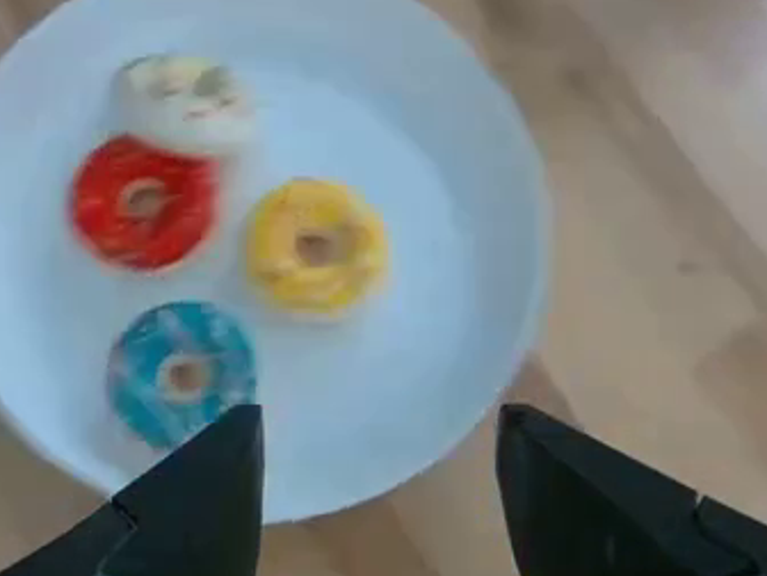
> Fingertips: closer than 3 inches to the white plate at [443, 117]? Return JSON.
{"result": false}
